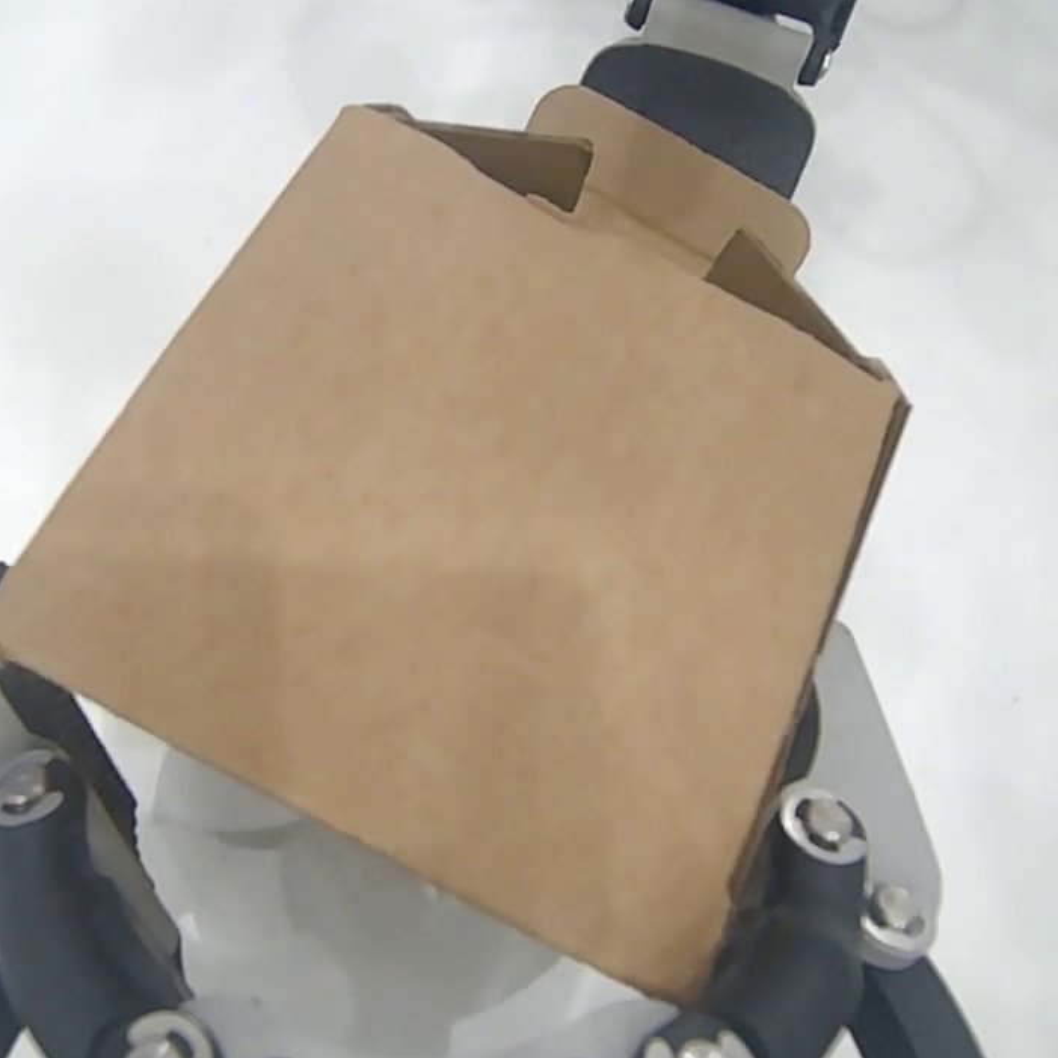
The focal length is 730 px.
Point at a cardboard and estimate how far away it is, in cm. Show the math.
Pixel: (476, 519)
Endpoints: (189, 321), (818, 646)
Apparent size = √((818 - 189)² + (646 - 321)²) = 708 px
Real size ≈ 8.1 cm
Distance = focal length · real size / apparent size = 730 · 8.1 / 708 = 8.4 cm
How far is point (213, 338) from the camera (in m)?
0.081
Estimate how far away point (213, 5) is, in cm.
19.5
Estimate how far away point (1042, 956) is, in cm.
15.2
